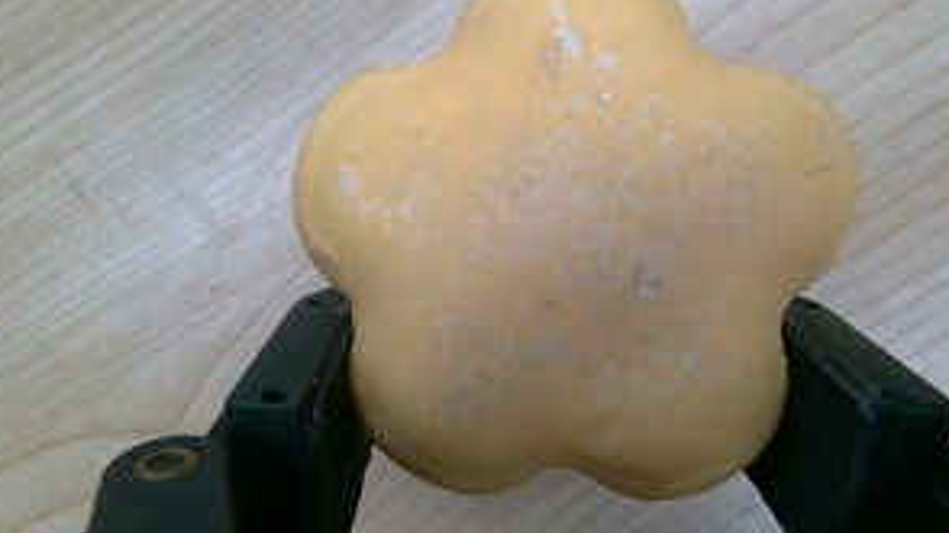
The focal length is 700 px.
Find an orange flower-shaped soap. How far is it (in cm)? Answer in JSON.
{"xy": [579, 188], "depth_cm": 7.2}
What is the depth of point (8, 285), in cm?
15.0
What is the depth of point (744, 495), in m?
0.148
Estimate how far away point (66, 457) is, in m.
0.156
